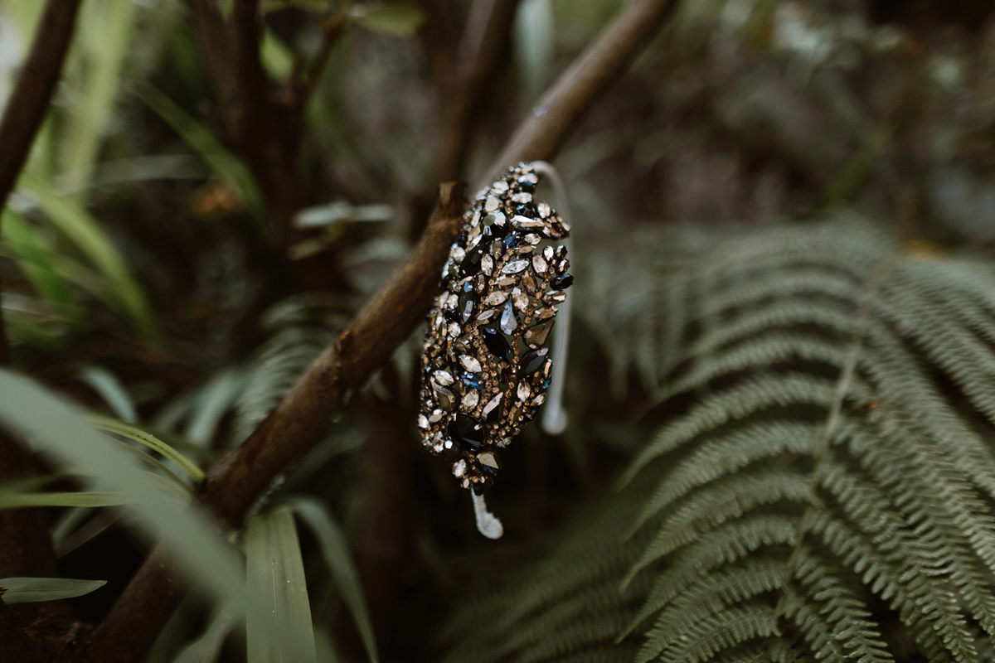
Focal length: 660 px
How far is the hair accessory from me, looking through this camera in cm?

24

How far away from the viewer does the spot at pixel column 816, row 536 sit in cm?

24

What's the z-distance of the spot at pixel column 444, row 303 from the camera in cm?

23

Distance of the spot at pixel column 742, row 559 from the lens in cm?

24

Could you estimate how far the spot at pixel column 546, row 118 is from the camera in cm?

25

